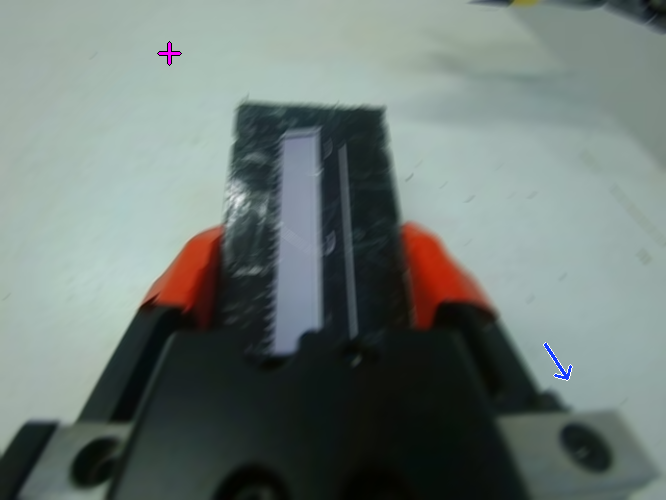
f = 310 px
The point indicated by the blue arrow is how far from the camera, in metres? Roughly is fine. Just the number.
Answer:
0.11
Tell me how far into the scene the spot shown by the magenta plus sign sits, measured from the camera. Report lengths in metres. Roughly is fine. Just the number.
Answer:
0.21
